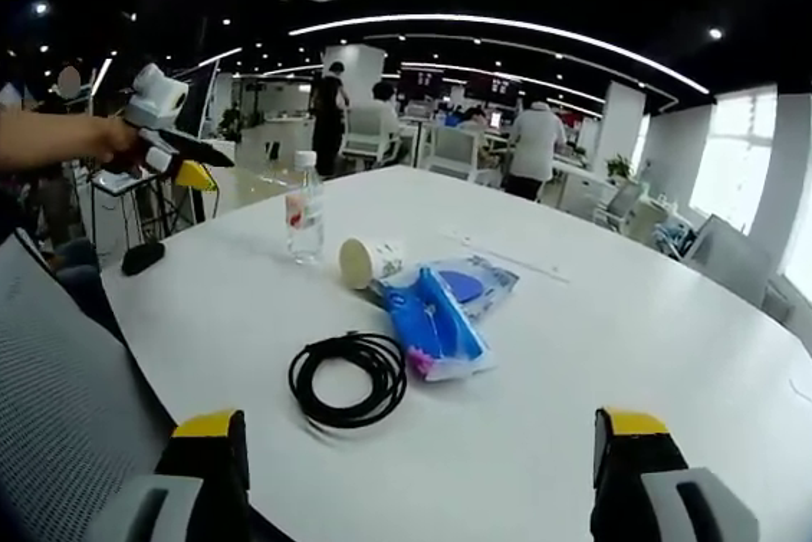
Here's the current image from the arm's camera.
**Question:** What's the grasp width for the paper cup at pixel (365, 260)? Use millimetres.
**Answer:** About 55 millimetres.

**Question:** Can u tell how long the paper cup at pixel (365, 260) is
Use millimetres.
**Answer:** About 92 millimetres, I think.

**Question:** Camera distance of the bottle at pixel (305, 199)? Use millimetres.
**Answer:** Looks like 413 millimetres.

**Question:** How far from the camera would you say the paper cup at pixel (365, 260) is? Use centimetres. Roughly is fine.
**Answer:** It's 40 centimetres away.

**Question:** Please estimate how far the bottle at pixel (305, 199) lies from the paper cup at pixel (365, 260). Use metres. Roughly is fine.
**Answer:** Approximately 0.13 metres.

